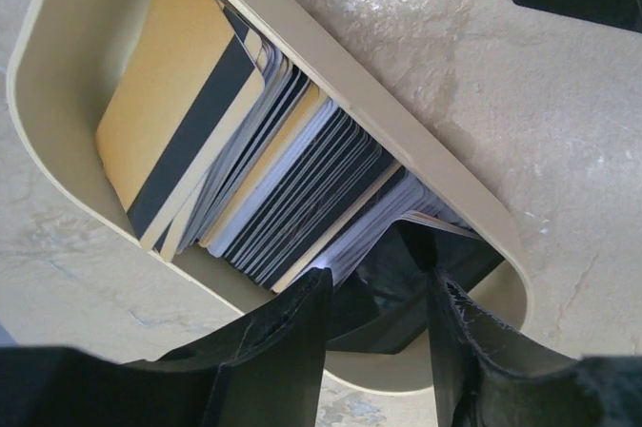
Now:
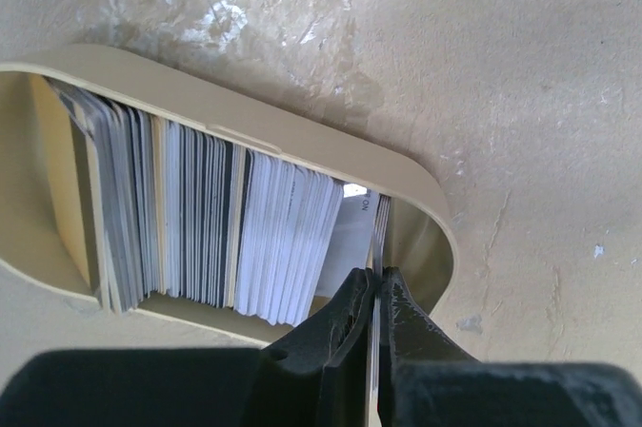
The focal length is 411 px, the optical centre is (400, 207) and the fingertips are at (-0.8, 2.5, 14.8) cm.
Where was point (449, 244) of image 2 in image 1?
[525, 300]
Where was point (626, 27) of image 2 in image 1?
out of view
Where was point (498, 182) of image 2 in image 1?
[584, 244]
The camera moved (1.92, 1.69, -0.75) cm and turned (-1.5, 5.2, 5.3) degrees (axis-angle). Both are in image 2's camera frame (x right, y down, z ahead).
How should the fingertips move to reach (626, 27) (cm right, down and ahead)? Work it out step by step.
In image 1: out of view, so can't triangulate
Estimated depth ≈ 15.7 cm
Right of the camera = (x − centre x) × depth ÷ focal length = (626 − 400) × 15.7 ÷ 411 = 8.6 cm
Down from the camera = (y − centre y) × depth ÷ focal length = (27 − 207) × 15.7 ÷ 411 = -6.9 cm
From the fingertips = (right, down, depth) − fingertips = (8.6, -6.9, 15.7) − (-0.8, 2.5, 14.8) = (9.4, -9.4, 0.9) cm
Between the fingers? no
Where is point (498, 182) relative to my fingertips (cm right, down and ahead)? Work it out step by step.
In image 1: (584, 244)
Lens distortion: small
Without the rotation = (584, 244) rotated by (1.5, -5.2, -5.3) degrees = (543, 217)
Disparity in x = 543 − 498 = 45 px
Pixels from centre = 543 − 400 = 143 px
Depth = (focal length × move right − pixels from centre × move ahead) ÷ disparity = (411 × 1.92 − 143 × (-0.75)) ÷ 45 = (789.12 − (-107.25)) ÷ 45 = 896.37 ÷ 45 = 19.9 cm
Right of the camera = (x − centre x) × depth ÷ focal length = (498 − 400) × 19.9 ÷ 411 = 4.7 cm
Down from the camera = (y − centre y) × depth ÷ focal length = (182 − 207) × 19.9 ÷ 411 = -1.2 cm
From the fingertips = (right, down, depth) − fingertips = (4.7, -1.2, 19.9) − (-0.8, 2.5, 14.8) = (5.5, -3.7, 5.1) cm
Between the fingers? no
